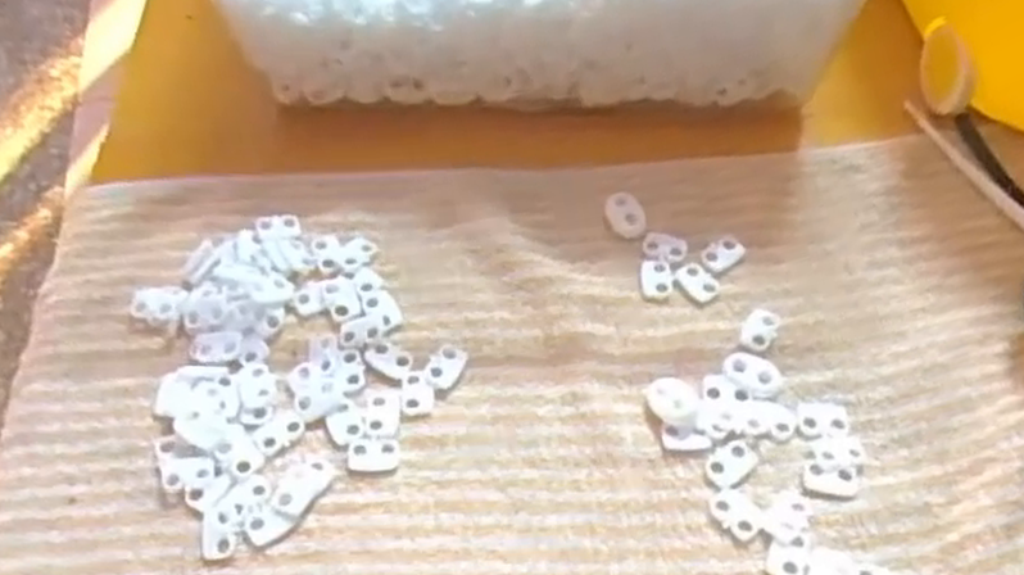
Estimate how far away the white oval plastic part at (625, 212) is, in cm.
41.5
